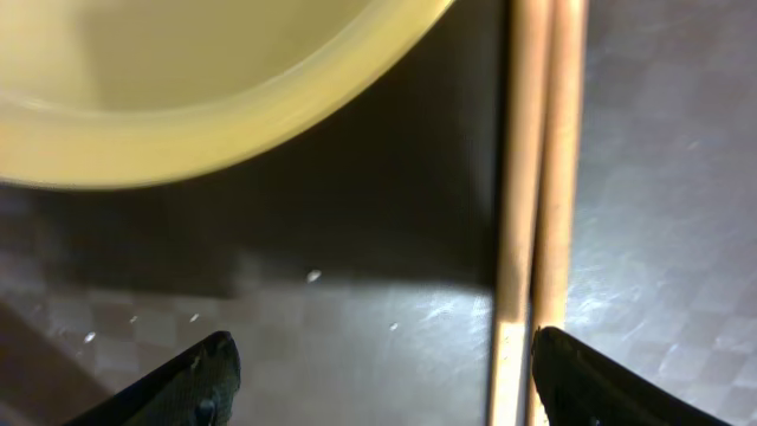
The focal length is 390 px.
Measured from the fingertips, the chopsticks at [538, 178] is 6.0 cm away.
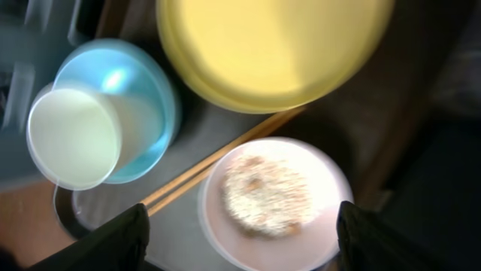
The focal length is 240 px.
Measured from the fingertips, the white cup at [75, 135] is 15.2 cm away.
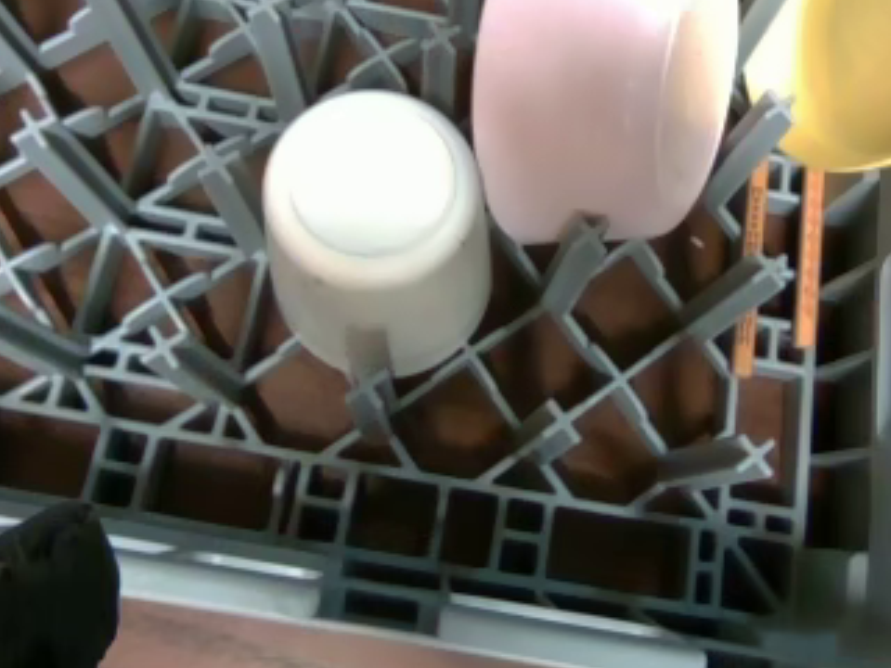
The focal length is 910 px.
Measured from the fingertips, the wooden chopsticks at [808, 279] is 26.5 cm away.
